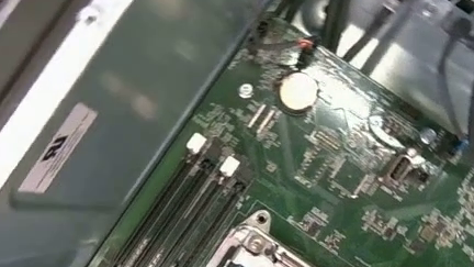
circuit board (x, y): (372, 208)
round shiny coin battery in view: true
